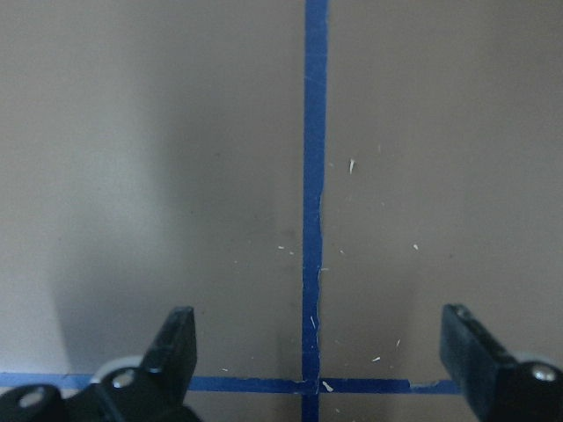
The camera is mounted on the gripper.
> I want to know how far the spot at (410, 268) is from the camera. Answer in cm. Just the number.
20.9
> Need to know the nearer one: the spot at (108, 355) or the spot at (279, 151).
spot at (279, 151)
> Less than 30 cm from the camera: is that where the spot at (528, 197) is? (yes/no)
yes
> Camera distance of the spot at (355, 75) in cm? Just the number.
18.3
> How far apart are the spot at (16, 36) and the spot at (355, 75) in real space, point to point in cm? Just the number.
15.3
